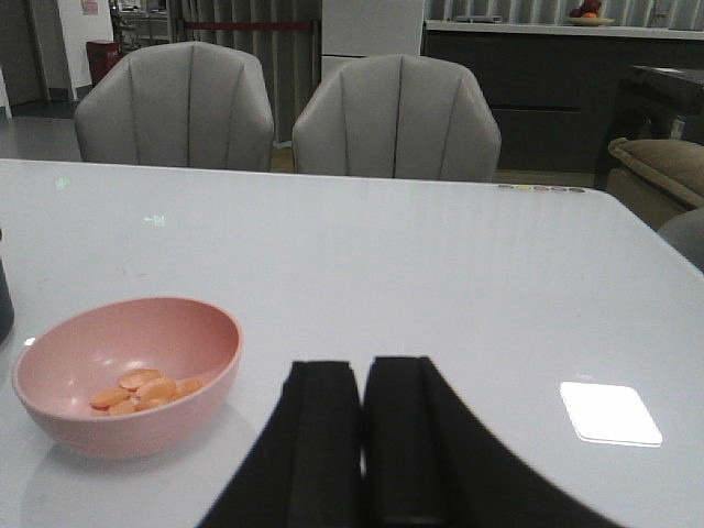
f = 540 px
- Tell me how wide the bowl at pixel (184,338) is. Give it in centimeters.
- 12.7 cm
